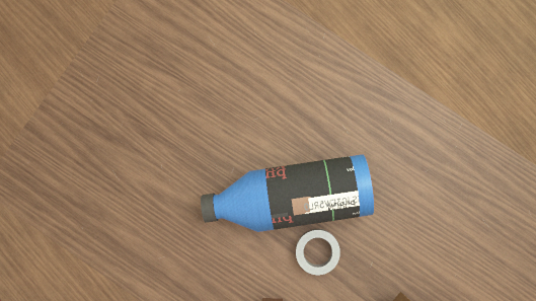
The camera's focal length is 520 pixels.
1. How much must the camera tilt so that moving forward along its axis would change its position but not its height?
~85°
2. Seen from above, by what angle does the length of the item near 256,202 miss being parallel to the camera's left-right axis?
~8°
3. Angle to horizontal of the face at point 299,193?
~4°
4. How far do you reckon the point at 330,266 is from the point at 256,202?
~0.115 m
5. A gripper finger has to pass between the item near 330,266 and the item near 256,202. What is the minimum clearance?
~0.011 m
